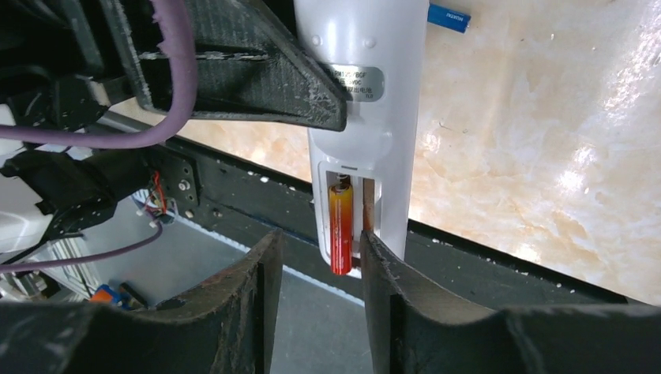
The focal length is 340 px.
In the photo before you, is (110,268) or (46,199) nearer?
(46,199)

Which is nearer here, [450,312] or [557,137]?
[450,312]

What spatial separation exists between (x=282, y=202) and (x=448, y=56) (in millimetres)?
220

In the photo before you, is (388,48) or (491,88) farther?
(491,88)

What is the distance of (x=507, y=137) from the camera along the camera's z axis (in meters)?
0.238

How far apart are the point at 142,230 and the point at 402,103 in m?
0.547

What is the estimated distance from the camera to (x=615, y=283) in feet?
0.831

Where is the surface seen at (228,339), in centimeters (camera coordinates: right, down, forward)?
(-1.9, 2.8, 6.2)

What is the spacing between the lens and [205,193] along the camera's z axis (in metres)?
0.423

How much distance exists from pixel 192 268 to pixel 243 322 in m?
0.509

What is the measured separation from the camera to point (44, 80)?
7.33 inches

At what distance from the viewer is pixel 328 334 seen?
0.445m

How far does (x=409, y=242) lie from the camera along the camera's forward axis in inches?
12.55

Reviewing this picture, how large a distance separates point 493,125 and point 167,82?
207mm

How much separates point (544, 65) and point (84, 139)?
25.7cm

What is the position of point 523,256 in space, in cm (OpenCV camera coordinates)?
(15.7, 5.7, 27.7)

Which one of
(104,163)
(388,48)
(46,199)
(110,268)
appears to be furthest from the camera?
(110,268)

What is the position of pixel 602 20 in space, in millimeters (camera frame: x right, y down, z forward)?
(150, -91, 186)

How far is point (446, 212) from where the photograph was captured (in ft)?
0.949

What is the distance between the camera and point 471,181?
26.5 cm

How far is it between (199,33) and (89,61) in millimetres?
48

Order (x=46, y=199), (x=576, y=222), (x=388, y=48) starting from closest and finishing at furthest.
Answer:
(x=388, y=48)
(x=576, y=222)
(x=46, y=199)

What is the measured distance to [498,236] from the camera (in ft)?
0.912
